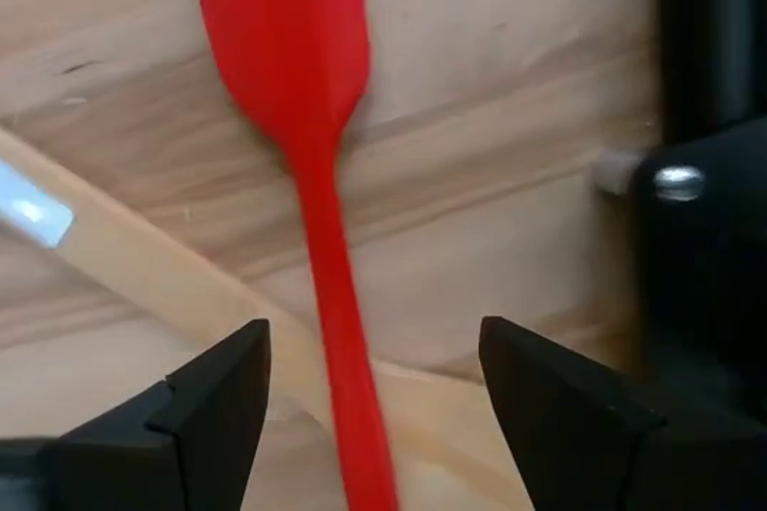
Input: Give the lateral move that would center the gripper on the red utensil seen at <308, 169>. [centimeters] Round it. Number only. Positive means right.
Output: -2
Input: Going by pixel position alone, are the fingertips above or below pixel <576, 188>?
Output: below
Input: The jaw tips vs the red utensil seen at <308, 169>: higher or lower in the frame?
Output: lower
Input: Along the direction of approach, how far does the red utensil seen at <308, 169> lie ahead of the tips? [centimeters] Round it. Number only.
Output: 2
